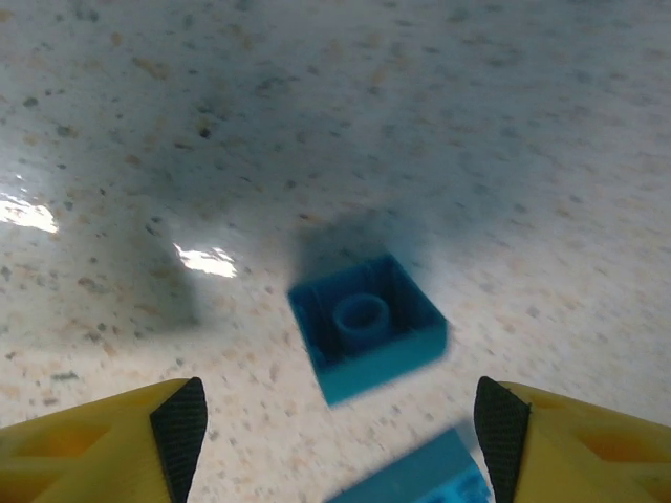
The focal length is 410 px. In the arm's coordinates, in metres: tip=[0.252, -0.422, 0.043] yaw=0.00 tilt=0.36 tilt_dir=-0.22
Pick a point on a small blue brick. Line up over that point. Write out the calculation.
Small blue brick: at (367, 326)
Going straight down, the gripper lands at: (340, 399)
Error right in the picture ≈ 0.011 m
Error up in the picture ≈ 0.010 m
Picture right, in the arm's axes = (cos(yaw), sin(yaw)) = (cos(0.00), sin(0.00)) = (1.000, 0.000)
Picture up, in the arm's axes = (-sin(yaw), cos(yaw)) = (0.000, 1.000)
Move = error right · picture right + error up · picture up = 0.011 · (1.000, 0.000) + 0.010 · (0.000, 1.000) = (0.011, 0.010) m
Target = tip + move = (0.252, -0.422) + (0.011, 0.010) = (0.263, -0.412) m
Length of the move = √(0.011² + 0.010²) = 0.015 m
Lined up before moving (within 0.02 m)? 0.015 < 0.02, so yes
